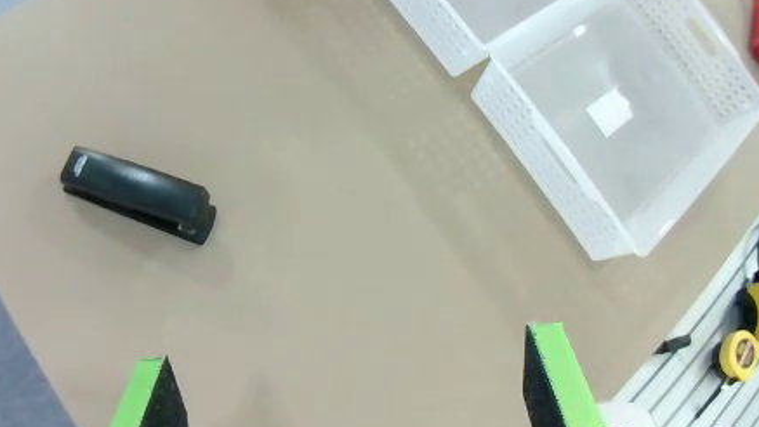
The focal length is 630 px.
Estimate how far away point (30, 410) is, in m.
1.212
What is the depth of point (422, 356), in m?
0.483
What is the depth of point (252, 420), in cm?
44.7
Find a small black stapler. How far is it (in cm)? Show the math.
Position in the image: (155, 198)
Edge pixels: (66, 163), (212, 220)
Size in the image = √((212 - 66)² + (220 - 163)²) = 157 px
True size ≈ 11.8 cm
Depth = focal length × true size / size in the image = 630 × 11.8 / 157 = 47.4 cm
